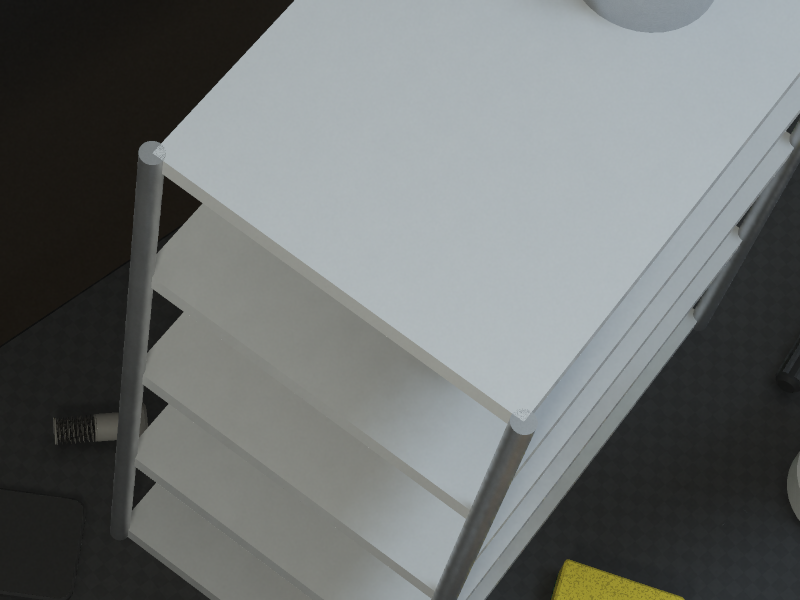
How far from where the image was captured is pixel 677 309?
1.726 meters

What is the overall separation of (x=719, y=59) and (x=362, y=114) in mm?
196

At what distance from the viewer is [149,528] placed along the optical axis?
1.751 meters

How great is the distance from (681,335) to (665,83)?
22.19 inches

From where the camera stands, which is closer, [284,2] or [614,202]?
[614,202]

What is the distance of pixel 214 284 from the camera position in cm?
139.2

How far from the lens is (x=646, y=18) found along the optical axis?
132.7 cm

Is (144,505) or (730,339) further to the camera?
(730,339)

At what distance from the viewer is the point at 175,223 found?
7.115 ft

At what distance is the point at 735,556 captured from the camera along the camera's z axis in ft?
5.949

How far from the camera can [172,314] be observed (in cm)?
183.8

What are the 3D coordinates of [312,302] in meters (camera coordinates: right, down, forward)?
(-0.048, 0.001, 1.395)

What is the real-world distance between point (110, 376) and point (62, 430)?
6.5 centimetres

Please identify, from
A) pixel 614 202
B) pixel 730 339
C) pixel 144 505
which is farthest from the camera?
pixel 730 339

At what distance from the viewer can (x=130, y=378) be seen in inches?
59.34

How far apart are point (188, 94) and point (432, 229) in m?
0.731

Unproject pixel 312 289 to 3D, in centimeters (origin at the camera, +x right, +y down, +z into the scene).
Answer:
(-4.8, -0.6, 139.8)

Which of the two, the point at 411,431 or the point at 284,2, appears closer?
the point at 411,431

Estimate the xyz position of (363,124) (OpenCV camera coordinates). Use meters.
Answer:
(-0.019, -0.090, 1.293)

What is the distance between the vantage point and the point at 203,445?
1.638 m

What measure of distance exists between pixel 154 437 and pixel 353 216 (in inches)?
16.24

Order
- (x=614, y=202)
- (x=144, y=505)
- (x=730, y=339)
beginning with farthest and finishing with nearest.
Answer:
(x=730, y=339) > (x=144, y=505) > (x=614, y=202)

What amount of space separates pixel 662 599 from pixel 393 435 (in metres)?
0.454
